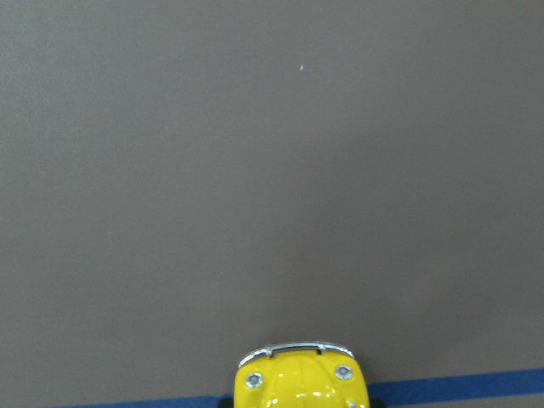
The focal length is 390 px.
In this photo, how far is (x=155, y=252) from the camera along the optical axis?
171 millimetres

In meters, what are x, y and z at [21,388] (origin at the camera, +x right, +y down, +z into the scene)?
(-0.106, 0.077, 0.165)

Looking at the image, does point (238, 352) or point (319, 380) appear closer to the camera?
point (319, 380)

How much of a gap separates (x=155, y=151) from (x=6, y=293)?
3.46 inches

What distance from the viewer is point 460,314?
6.87 inches

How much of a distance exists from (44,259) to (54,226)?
0.049ft

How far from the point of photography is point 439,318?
0.571 ft

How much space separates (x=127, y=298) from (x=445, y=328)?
13.9cm

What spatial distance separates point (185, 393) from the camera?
0.549ft

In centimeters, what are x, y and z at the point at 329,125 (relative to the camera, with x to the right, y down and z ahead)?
(2.6, -3.6, 17.8)

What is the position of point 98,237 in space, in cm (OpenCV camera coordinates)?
(-7.5, 1.4, 17.1)

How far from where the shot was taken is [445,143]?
180 mm

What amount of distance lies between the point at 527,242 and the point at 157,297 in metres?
0.167

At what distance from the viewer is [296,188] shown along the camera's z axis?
0.175m

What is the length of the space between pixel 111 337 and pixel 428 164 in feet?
0.520

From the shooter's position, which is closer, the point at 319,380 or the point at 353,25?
the point at 319,380

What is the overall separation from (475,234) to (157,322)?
14.6cm

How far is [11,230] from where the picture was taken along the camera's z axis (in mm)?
170

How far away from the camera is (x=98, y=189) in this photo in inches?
6.80

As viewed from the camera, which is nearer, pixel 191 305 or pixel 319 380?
pixel 319 380

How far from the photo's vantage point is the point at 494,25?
18.5 cm
